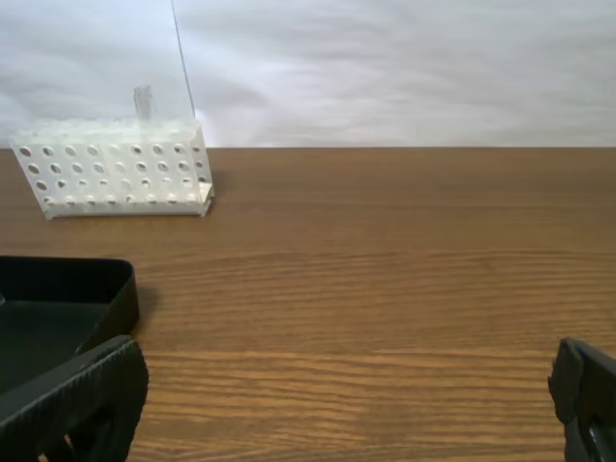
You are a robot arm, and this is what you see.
Q1. Relative to where the black plastic tray near x=71, y=306 is in the frame, is the white perforated plastic rack near x=108, y=167 up or down?
A1. up

Q2. For avoiding the black plastic tray near x=71, y=306, which lateral direction is correct for the gripper?
A2. right

Q3. Does the white perforated plastic rack near x=108, y=167 appear to the left of the jaws?
A3. yes

Q4. Would the fingertips move past the black plastic tray near x=71, y=306 with the gripper advancing 70 millimetres?
A4. no

